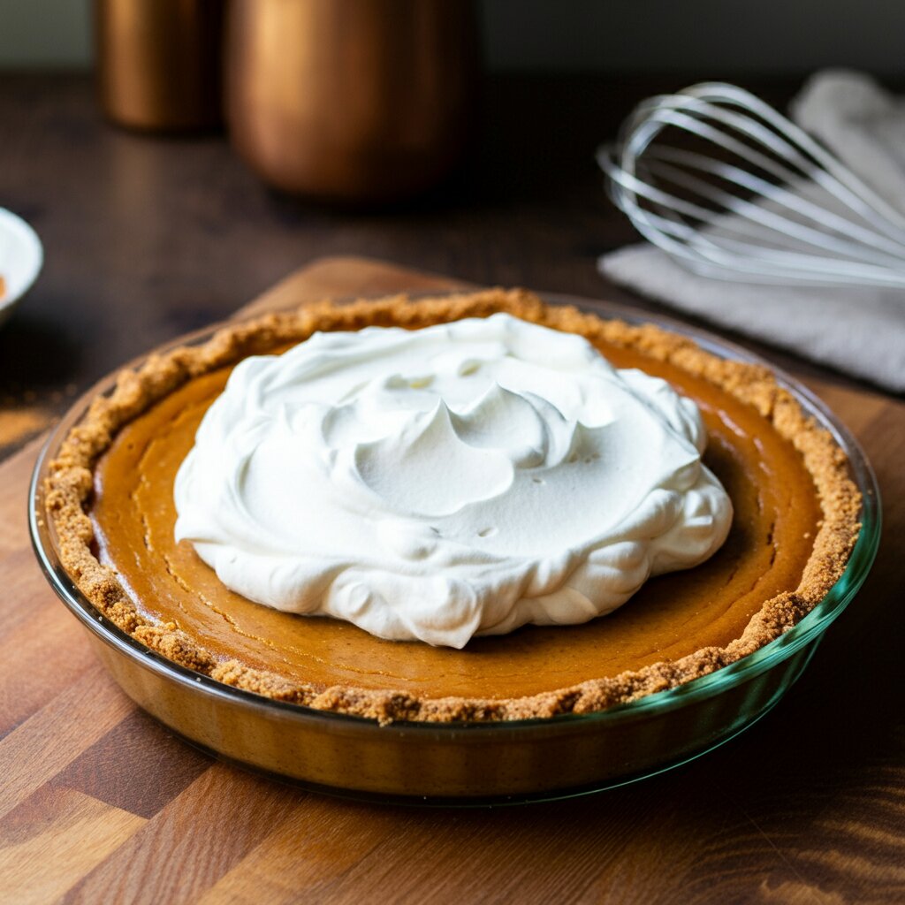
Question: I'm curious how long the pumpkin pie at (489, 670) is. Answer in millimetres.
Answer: 229 mm.

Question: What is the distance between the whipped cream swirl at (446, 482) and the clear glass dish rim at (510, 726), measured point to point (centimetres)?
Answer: Somewhere around 9.1 cm.

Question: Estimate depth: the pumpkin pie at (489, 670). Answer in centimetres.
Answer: It's 51.1 cm away.

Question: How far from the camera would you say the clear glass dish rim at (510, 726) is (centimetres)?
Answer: Somewhere near 47.5 cm.

